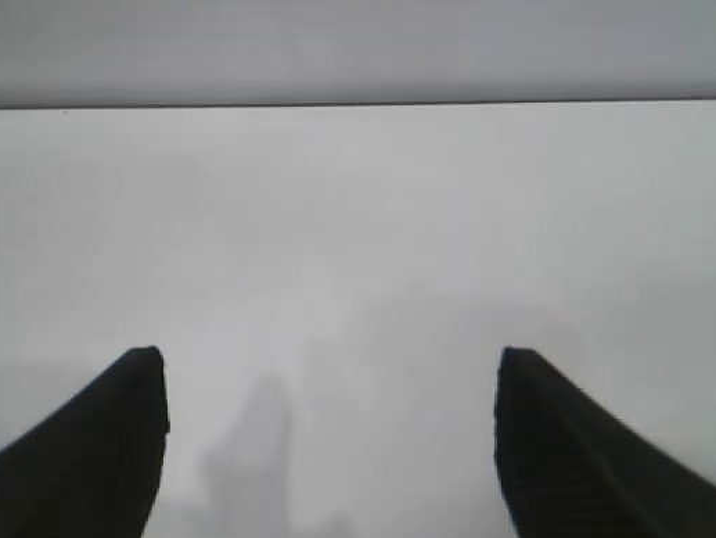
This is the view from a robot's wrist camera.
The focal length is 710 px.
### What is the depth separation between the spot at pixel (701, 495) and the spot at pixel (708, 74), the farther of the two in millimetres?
302 mm

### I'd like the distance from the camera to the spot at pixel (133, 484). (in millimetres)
105 mm

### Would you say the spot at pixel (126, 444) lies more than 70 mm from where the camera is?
yes

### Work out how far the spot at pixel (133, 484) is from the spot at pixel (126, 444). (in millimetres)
8 mm

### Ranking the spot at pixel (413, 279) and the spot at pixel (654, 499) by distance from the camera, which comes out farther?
the spot at pixel (413, 279)

